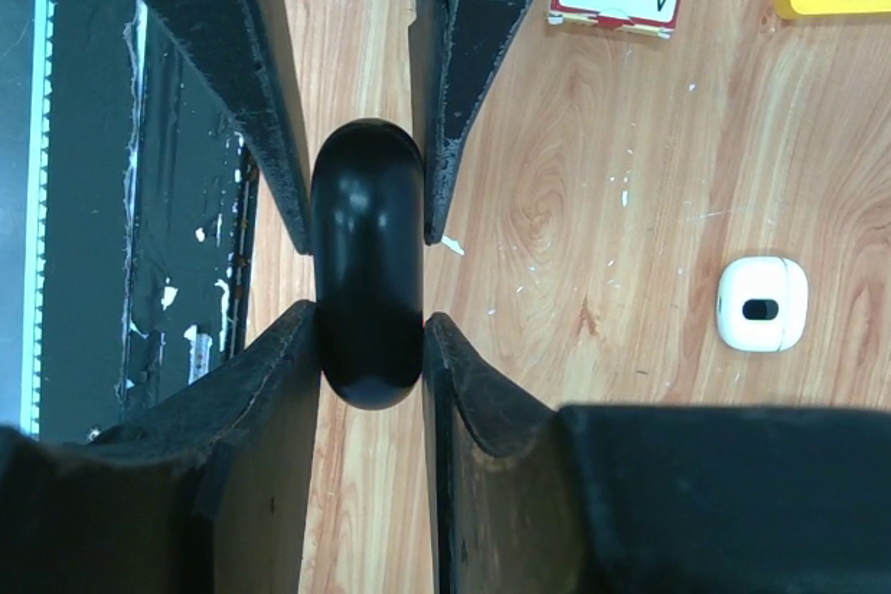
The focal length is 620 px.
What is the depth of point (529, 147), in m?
0.35
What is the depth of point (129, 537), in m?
0.05
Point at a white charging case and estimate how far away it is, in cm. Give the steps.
Location: (764, 284)
Edges: (762, 257), (762, 351)
Apparent size = 351 - 257 = 94 px
Physical size: about 5.2 cm
Distance from the camera = focal length * physical size / apparent size = 620 * 5.2 / 94 = 34.3 cm
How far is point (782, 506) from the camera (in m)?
0.03
